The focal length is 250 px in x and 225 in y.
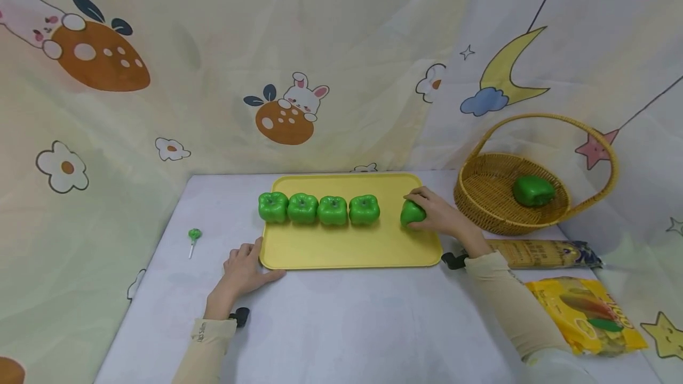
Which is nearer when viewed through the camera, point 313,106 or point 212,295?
point 212,295

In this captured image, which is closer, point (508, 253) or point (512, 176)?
point (508, 253)

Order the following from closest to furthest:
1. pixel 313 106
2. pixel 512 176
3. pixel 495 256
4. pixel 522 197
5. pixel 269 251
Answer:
1. pixel 495 256
2. pixel 313 106
3. pixel 269 251
4. pixel 522 197
5. pixel 512 176

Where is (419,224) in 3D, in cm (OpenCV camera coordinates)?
(17.2, 8.0, 54.1)

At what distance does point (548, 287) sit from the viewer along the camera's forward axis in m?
0.485

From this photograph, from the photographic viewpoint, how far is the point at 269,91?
50.4 centimetres

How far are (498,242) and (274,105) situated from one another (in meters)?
0.607

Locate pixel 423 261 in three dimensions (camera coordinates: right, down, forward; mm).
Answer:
(190, 178, 567)

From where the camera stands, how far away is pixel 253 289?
1.617 ft

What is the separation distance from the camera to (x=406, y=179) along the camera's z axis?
72.7cm

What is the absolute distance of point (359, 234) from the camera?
2.017 feet

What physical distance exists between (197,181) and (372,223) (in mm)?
529

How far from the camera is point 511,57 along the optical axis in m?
0.481

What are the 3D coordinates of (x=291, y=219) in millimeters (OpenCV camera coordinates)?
(-115, 74, 596)

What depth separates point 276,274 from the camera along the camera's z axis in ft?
1.797

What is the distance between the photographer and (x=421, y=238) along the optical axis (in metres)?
0.603

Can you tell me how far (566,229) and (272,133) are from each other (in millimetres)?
829

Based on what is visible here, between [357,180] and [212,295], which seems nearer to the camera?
[212,295]

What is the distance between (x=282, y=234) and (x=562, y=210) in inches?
26.86

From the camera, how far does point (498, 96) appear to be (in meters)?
0.553

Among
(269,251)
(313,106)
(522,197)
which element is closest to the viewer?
(313,106)

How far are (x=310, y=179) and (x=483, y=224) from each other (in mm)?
475

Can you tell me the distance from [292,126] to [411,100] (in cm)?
26.9
